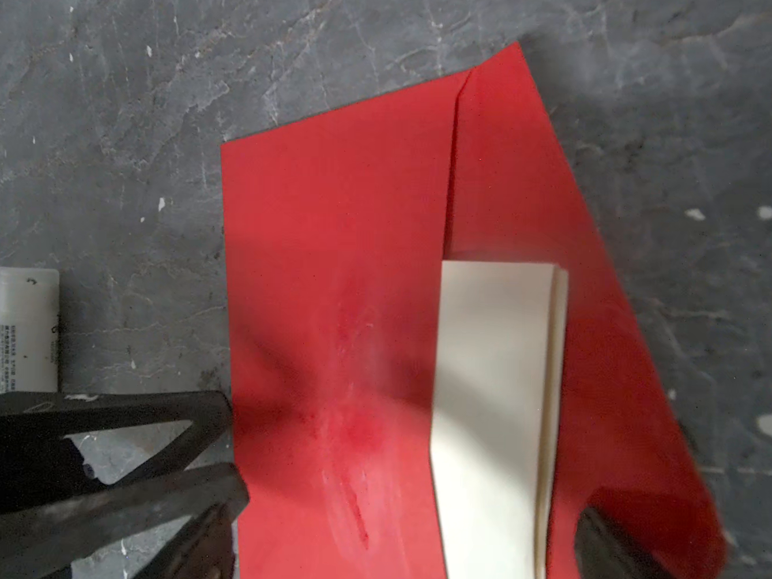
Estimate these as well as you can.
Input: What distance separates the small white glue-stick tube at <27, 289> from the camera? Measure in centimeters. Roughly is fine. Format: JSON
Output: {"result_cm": 21}
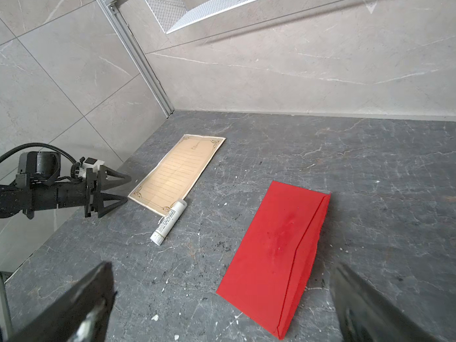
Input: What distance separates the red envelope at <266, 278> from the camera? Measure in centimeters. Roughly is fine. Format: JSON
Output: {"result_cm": 33}
